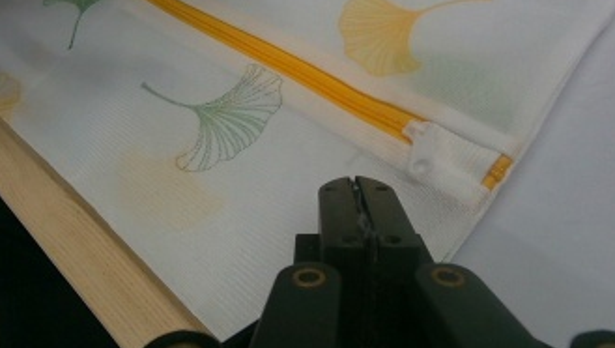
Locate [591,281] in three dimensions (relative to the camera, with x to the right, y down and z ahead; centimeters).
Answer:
(7.9, 3.0, 10.9)

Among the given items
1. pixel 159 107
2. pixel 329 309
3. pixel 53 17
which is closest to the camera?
pixel 329 309

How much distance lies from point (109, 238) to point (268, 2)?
0.423 feet

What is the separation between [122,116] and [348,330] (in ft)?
0.473

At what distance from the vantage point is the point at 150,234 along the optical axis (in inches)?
5.75

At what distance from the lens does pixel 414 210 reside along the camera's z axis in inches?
5.01

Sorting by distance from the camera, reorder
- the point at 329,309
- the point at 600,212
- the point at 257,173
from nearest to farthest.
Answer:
the point at 329,309
the point at 600,212
the point at 257,173

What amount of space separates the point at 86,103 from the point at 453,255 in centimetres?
16.8

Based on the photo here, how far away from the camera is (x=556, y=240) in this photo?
116 mm

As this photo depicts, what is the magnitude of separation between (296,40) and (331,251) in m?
0.122

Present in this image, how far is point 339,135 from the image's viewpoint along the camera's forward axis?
0.484ft

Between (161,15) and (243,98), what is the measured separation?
7.7 centimetres

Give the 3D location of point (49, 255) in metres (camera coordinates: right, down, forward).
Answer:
(-0.118, 0.037, 0.187)

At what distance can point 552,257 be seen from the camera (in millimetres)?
114

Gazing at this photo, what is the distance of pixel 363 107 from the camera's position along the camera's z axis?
15.0 cm

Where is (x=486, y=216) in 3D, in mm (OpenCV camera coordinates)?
(55, 13, 123)

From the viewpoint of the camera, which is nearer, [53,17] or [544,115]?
[544,115]

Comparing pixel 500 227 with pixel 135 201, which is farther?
pixel 135 201

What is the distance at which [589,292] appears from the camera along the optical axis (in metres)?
0.108

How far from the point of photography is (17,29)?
230 mm

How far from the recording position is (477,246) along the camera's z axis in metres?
0.120

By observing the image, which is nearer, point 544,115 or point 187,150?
point 544,115

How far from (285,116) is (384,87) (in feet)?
0.128
